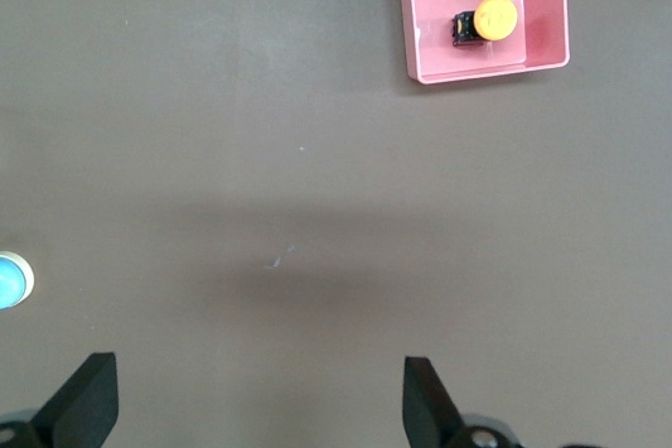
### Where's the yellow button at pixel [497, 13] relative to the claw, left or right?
Hmm, right.

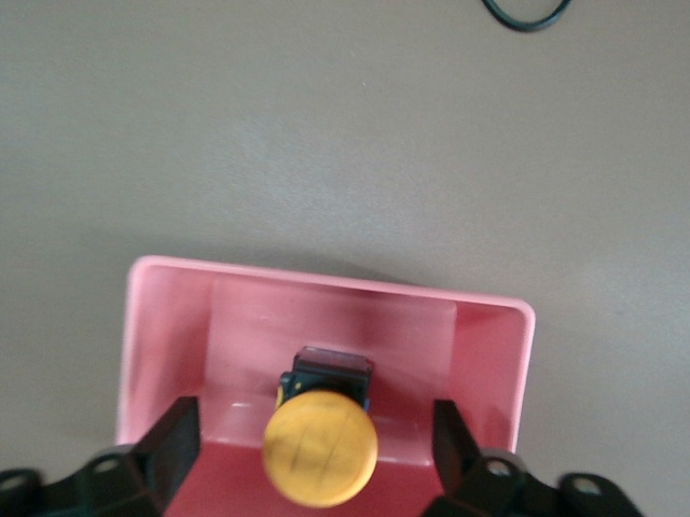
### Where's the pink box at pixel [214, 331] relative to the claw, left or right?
Hmm, left.

